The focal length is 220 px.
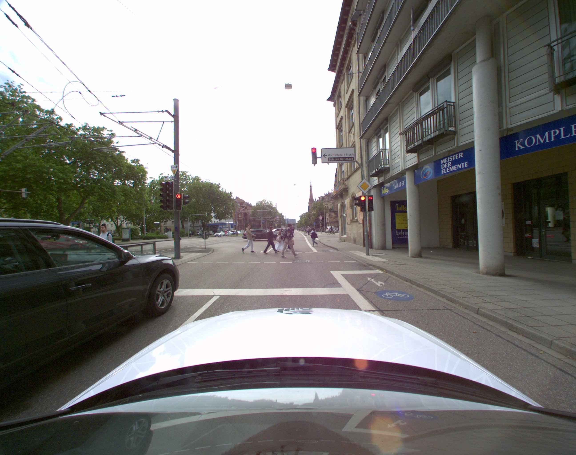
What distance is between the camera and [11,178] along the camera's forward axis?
2304 centimetres

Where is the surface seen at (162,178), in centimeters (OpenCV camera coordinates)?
(-621, -225, 1035)

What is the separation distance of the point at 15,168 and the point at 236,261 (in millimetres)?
31458

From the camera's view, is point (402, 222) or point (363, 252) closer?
point (363, 252)

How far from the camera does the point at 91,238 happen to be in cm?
280

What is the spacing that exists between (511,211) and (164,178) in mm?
15419

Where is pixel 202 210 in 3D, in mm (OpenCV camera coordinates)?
(-29925, -5311, 71663)

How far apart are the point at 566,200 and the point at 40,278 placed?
1241 cm

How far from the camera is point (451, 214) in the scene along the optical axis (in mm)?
12263

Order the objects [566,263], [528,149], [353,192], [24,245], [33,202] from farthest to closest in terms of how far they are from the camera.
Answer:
1. [33,202]
2. [353,192]
3. [566,263]
4. [528,149]
5. [24,245]

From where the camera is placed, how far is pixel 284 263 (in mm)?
9032

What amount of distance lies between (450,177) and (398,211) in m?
3.21

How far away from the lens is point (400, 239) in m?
13.4

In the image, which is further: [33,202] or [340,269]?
[33,202]

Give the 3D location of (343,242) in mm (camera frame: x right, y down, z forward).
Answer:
(4517, 1463, 19092)

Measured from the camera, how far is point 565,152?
702 centimetres

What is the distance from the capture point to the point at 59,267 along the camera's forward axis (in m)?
2.23

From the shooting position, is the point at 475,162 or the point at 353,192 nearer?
the point at 475,162

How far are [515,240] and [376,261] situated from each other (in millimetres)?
5838

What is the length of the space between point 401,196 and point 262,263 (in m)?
9.70

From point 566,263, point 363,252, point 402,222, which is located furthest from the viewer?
point 402,222

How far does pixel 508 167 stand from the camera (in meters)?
8.90

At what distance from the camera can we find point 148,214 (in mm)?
75139
